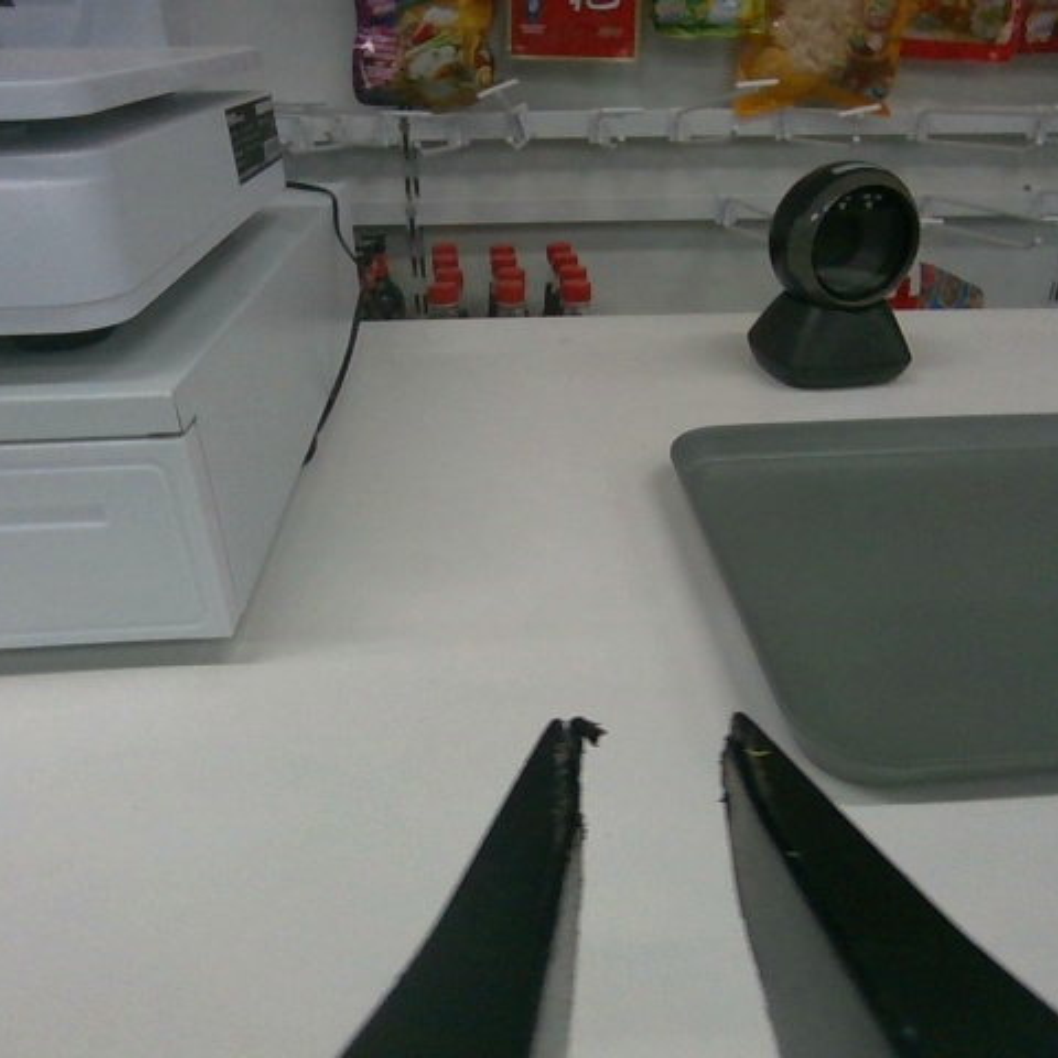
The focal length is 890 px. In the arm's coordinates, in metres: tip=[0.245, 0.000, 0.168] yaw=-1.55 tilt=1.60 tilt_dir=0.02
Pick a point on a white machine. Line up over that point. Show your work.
White machine: at (62, 355)
Spot straight below the gripper: below the image
Offset right in the image ≈ -0.179 m
Offset up in the image ≈ 0.223 m
Image right, in the arm's axes = (cos(yaw), sin(yaw)) = (cos(-1.55), sin(-1.55)) = (0.021, -1.000)
Image up, in the arm's axes = (-sin(yaw), cos(yaw)) = (1.000, 0.021)
Move = offset right × image right + offset up × image up = -0.179 × (0.021, -1.000) + 0.223 × (1.000, 0.021) = (0.219, 0.184) m
New position = tip + move = (0.245, 0.000) + (0.219, 0.184) = (0.464, 0.184) m
Length of the move = √(0.219² + 0.184²) = 0.286 m
Lined up already (within 0.02 m)? 0.286 ≥ 0.02, so no
